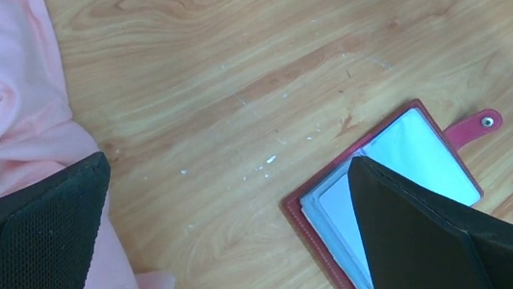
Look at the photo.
(1) Can you see if the card holder seen at (317, 213) is left of the fingertips? Reply YES or NO.
Solution: NO
(2) find the forward offset of the card holder seen at (317, 213) from the fingertips along the gripper's pointing direction
(in cm)
Solution: 6.1 centimetres
